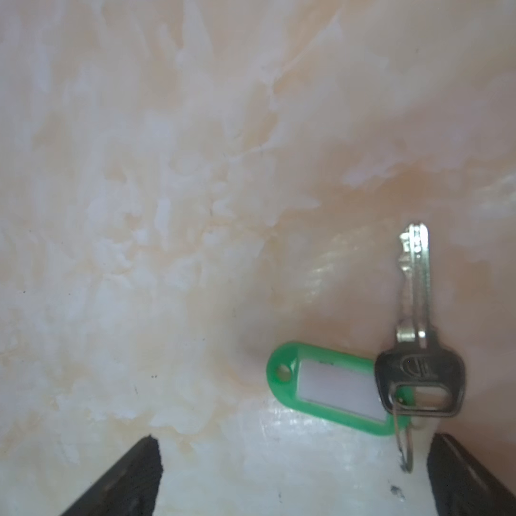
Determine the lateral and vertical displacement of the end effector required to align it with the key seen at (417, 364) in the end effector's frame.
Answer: 37 millimeters to the right and 22 millimeters up
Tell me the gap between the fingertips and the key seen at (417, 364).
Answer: 45 millimeters
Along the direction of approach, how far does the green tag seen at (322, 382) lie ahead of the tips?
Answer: 18 millimeters
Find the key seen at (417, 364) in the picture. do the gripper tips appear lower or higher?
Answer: lower
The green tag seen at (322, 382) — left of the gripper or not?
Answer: no
